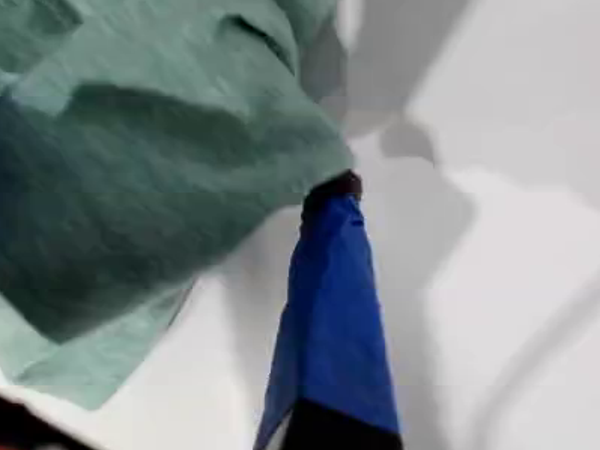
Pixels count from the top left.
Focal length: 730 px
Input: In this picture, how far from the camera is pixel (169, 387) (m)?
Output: It's roughly 0.227 m from the lens.
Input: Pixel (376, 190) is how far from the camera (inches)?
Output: Maybe 7.1 in.
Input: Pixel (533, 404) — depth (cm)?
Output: That's 18.7 cm.
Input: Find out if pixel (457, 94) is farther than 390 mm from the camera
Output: No
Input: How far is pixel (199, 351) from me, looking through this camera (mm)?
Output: Looks like 217 mm.
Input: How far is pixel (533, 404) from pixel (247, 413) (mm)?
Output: Straight line: 82 mm.
